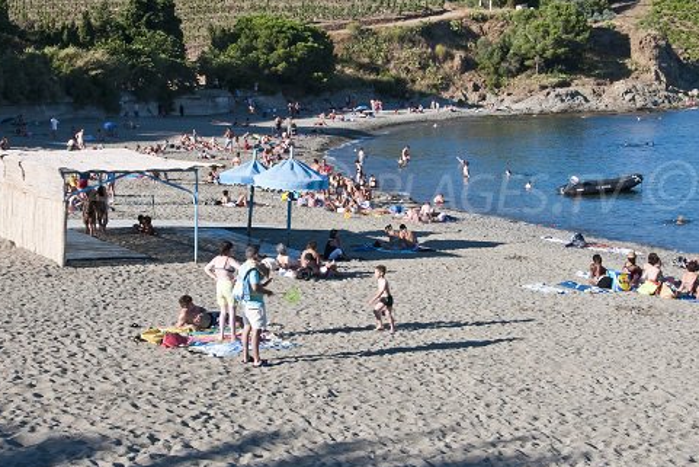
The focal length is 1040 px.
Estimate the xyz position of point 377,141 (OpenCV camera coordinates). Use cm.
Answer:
(151, -500, 5654)

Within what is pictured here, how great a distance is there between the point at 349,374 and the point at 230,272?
1.98m

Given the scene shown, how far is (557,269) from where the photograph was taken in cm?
1902

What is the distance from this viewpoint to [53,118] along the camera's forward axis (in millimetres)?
46972

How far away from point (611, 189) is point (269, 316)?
82.9 ft

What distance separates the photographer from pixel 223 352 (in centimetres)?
1095

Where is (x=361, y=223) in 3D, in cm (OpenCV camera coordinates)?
(27, -24, 2397)

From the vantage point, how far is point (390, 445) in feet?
27.5

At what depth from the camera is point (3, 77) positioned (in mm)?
46799

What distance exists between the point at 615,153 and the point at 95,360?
45.6 m

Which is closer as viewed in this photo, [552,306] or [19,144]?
[552,306]

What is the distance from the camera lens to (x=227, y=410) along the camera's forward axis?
901 cm

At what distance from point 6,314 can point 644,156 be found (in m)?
44.1

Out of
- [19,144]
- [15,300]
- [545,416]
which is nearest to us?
[545,416]

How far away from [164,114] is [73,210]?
35.7m

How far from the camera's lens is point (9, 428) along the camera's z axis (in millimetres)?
8232

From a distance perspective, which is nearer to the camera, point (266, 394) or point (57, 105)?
point (266, 394)

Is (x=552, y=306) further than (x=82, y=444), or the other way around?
(x=552, y=306)

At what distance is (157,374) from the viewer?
10113mm

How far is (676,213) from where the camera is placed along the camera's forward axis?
32.4 metres

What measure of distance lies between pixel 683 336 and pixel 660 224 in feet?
55.4

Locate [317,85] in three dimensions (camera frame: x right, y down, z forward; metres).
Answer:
(-2.25, -10.44, 72.91)

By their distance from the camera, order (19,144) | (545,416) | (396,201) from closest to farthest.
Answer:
(545,416), (396,201), (19,144)
